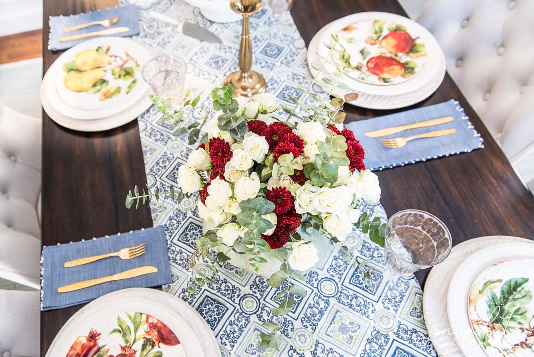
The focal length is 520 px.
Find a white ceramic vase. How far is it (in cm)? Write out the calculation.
Location: (267, 256)
Opposite edges: (215, 250), (330, 248)
Span in pixels = √((330 - 215)² + (250 - 248)²) = 115 px
True span ≈ 20.7 cm
Depth = focal length · true span / span in pixels = 520 · 20.7 / 115 = 93.6 cm
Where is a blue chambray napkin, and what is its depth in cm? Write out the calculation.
Location: (417, 145)
Opposite edges: (361, 143), (474, 129)
Span in pixels = √((474 - 361)² + (143 - 129)²) = 114 px
True span ≈ 24.7 cm
Depth = focal length · true span / span in pixels = 520 · 24.7 / 114 = 112.7 cm
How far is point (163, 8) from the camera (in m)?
1.386
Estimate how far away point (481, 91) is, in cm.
143.2
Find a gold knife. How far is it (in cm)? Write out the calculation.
Location: (109, 278)
Opposite edges: (58, 290), (156, 267)
Span in pixels = √((156 - 58)² + (290 - 267)²) = 101 px
True span ≈ 18.8 cm
Depth = focal length · true span / span in pixels = 520 · 18.8 / 101 = 96.8 cm
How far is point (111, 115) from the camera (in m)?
1.155
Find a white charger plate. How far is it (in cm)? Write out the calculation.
Location: (383, 91)
Opposite edges: (308, 45), (439, 86)
Span in pixels = √((439 - 308)² + (86 - 45)²) = 137 px
True span ≈ 30.8 cm
Depth = focal length · true span / span in pixels = 520 · 30.8 / 137 = 116.9 cm
